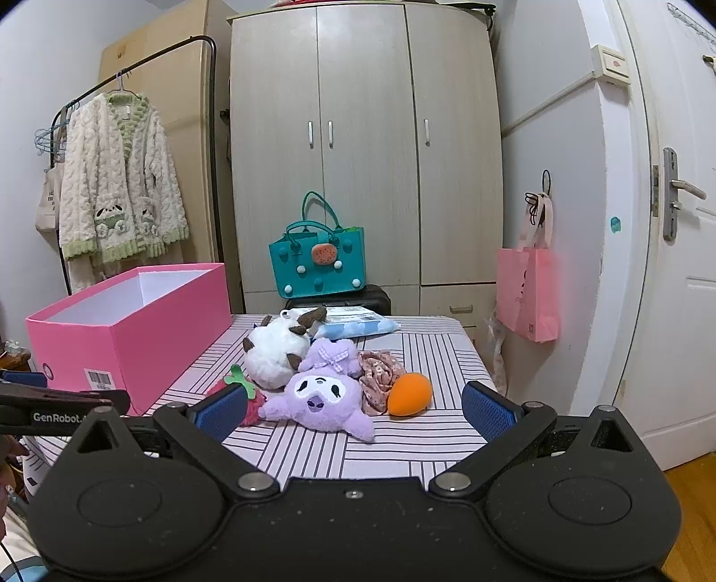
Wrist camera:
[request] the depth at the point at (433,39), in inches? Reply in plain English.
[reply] The point at (433,39) appears at a camera distance of 37.8 inches.
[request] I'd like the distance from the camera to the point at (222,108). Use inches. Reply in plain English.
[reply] The photo places the point at (222,108) at a depth of 49.6 inches.
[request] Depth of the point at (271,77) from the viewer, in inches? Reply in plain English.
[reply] The point at (271,77) lies at roughly 39.9 inches from the camera.
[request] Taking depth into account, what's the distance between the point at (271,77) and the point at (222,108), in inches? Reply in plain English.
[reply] distance from the point at (271,77) to the point at (222,108) is roughly 15.5 inches
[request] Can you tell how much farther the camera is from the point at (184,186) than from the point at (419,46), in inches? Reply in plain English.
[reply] Subtracting the depth of the point at (419,46) from that of the point at (184,186) gives 10.4 inches.
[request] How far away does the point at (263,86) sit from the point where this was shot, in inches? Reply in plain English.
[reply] Along the camera's viewing axis, the point at (263,86) is 40.3 inches out.
